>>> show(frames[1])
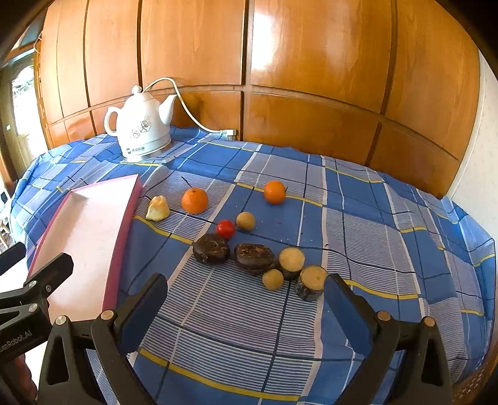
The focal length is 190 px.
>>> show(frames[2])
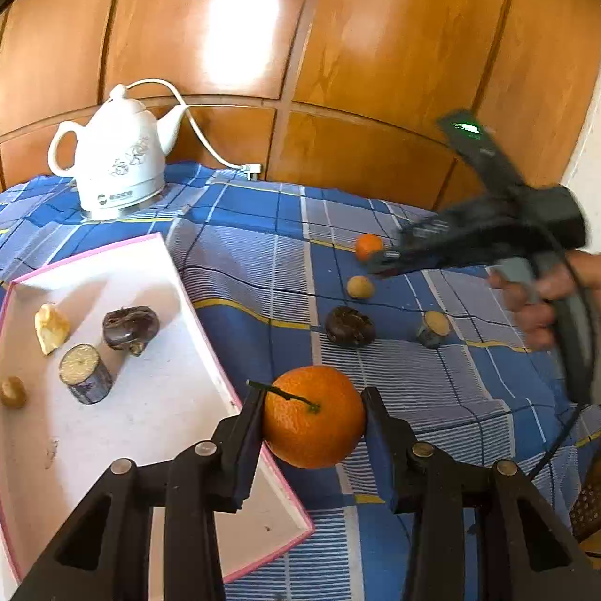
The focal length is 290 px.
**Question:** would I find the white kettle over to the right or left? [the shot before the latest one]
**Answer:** left

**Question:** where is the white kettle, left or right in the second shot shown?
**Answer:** left

